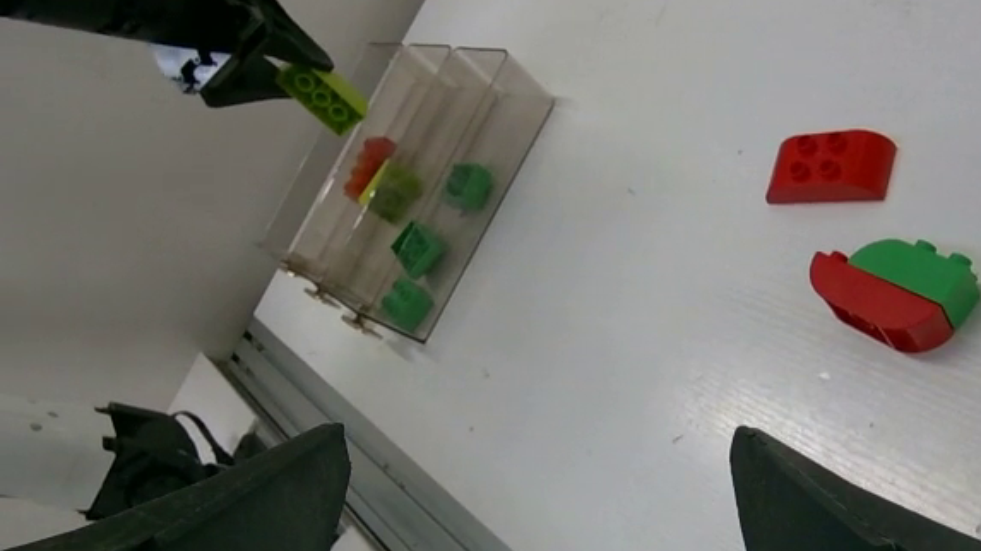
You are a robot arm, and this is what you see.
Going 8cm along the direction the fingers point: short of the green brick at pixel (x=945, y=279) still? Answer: yep
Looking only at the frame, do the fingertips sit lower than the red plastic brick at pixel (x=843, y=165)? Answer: yep
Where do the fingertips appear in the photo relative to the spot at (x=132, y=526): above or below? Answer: above
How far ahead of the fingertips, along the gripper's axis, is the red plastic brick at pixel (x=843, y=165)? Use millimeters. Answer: around 212mm
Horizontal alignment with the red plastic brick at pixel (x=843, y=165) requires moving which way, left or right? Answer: right
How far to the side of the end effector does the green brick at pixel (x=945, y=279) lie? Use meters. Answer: right by 0.164m
